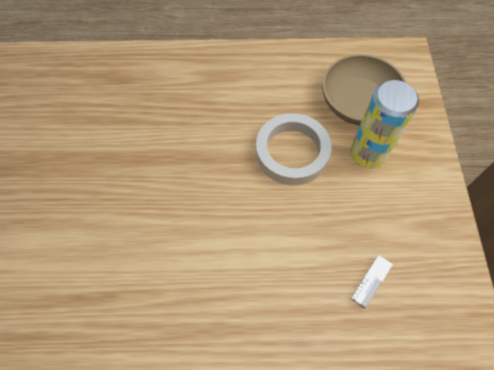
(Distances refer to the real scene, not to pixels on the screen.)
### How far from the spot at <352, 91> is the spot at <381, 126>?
about 17 cm

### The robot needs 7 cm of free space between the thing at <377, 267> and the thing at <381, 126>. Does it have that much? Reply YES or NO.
YES

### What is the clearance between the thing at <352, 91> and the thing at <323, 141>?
about 3 cm

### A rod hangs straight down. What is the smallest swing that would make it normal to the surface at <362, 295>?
about 1°

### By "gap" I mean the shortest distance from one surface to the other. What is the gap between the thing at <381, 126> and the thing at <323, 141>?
about 3 cm

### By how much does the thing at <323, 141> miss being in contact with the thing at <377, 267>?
about 13 cm

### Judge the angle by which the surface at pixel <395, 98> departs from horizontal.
about 0°

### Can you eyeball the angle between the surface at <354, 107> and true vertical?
about 90°

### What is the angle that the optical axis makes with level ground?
about 64°

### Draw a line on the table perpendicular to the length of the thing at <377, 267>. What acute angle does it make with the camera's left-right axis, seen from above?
about 37°

